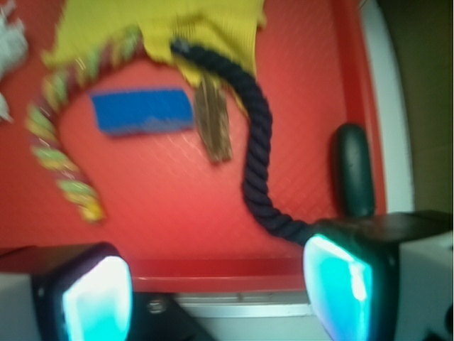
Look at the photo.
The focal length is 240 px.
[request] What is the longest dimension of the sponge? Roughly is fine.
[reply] Around 3 inches.
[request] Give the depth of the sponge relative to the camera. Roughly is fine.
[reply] Around 6 inches.
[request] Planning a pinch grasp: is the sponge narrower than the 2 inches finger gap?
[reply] Yes.
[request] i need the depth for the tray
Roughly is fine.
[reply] Around 7 inches.
